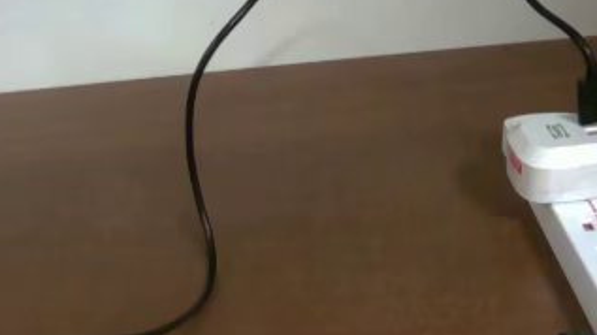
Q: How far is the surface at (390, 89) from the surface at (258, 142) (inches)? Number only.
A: 5
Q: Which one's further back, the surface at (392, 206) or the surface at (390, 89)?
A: surface at (390, 89)
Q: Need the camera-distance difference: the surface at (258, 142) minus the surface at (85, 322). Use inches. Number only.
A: 6
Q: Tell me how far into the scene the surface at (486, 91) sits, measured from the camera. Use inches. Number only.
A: 21
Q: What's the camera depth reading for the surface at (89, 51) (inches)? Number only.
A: 24
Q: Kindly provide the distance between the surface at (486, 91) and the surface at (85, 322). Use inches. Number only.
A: 14
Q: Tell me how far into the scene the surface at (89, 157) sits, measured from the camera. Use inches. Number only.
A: 20
